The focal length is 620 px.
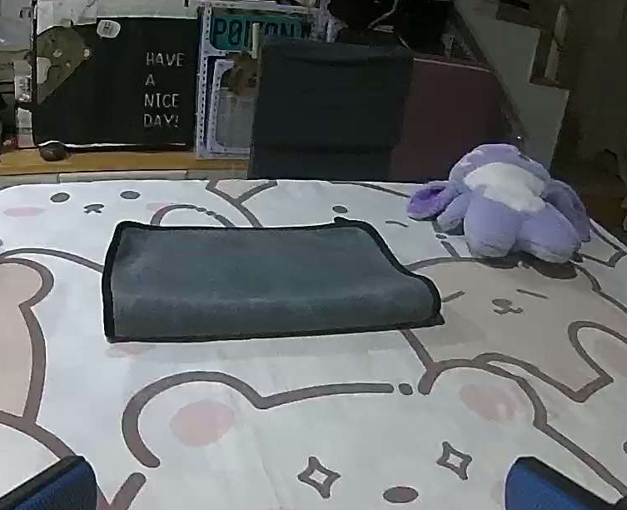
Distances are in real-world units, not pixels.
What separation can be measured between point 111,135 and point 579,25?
6.980 feet

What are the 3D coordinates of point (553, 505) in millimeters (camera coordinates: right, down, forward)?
(50, 50, 113)

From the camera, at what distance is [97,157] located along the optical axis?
2198 mm

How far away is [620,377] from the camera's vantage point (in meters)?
0.531

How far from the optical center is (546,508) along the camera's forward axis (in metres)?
0.116

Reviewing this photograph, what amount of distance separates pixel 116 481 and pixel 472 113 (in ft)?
6.850

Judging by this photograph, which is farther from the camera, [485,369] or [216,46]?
[216,46]

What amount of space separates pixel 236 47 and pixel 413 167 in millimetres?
765

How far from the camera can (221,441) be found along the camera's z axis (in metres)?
0.405

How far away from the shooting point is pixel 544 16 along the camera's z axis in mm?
2372

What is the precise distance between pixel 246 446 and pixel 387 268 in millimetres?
280

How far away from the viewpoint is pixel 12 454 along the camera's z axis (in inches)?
14.16

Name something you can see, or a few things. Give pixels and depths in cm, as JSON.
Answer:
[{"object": "towel", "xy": [256, 280], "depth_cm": 57.1}, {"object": "purple plush toy", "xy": [510, 214], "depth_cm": 69.0}, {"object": "bunny-print table cover", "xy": [302, 425], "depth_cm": 42.9}]

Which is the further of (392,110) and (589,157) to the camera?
(589,157)

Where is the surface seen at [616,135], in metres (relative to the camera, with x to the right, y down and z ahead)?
(1.639, -0.680, 3.062)

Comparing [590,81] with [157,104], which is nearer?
[157,104]

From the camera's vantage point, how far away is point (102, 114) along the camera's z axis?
2167mm

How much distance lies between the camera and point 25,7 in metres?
2.216
